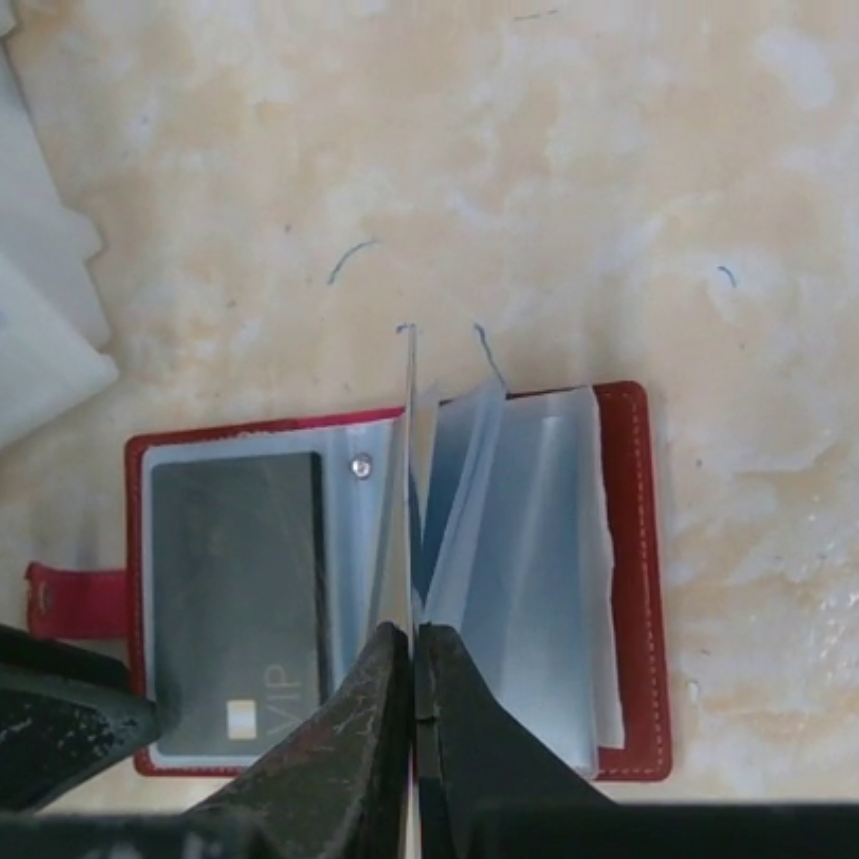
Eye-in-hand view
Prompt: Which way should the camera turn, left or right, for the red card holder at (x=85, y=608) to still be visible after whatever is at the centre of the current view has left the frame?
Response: left

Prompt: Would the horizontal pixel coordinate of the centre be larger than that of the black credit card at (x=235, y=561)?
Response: yes

